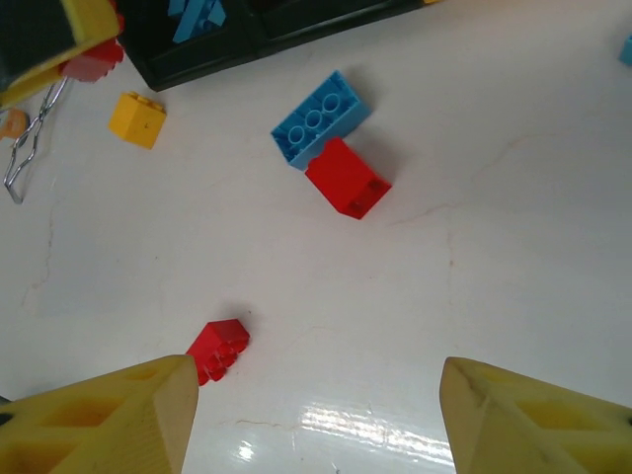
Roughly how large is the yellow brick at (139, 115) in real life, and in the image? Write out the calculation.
Real size: about 4.3 cm
Opposite edges: (128, 141), (147, 98)
Size in the image = sqrt((147 - 128)^2 + (141 - 98)^2) = 47 px
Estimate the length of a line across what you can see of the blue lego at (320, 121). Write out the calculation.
Real size: about 6.4 cm
Opposite edges: (284, 155), (354, 91)
Size in the image = sqrt((354 - 284)^2 + (155 - 91)^2) = 95 px
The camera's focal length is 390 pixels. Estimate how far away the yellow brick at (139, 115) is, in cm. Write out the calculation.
Depth = focal length * real size / size in the image = 390 * 4.3 / 47 = 35.7 cm
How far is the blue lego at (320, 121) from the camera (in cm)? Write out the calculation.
Depth = focal length * real size / size in the image = 390 * 6.4 / 95 = 26.3 cm
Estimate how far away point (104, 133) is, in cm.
42.8
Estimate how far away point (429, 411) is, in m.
0.227
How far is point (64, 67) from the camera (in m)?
0.205
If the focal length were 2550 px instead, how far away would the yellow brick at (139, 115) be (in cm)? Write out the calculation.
Depth = focal length * real size / size in the image = 2550 * 4.3 / 47 = 233.3 cm
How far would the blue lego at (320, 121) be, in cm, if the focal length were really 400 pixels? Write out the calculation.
Depth = focal length * real size / size in the image = 400 * 6.4 / 95 = 26.9 cm
